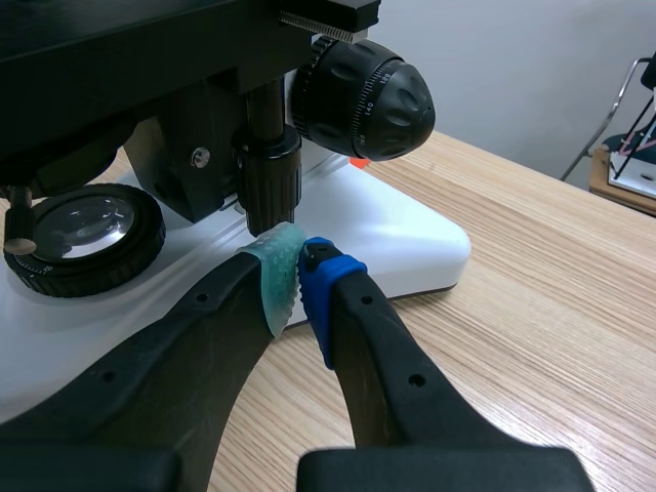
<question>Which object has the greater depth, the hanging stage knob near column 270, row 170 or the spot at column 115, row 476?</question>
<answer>The hanging stage knob near column 270, row 170.</answer>
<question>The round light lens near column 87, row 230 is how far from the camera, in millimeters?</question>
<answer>About 179 millimeters.</answer>
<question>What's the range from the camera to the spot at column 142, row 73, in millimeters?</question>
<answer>About 95 millimeters.</answer>
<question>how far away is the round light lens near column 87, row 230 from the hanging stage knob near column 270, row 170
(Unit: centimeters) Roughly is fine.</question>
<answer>About 9 centimeters.</answer>
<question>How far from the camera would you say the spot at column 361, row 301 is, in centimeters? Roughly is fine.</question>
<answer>About 9 centimeters.</answer>
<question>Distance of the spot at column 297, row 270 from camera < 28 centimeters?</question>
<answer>Yes.</answer>
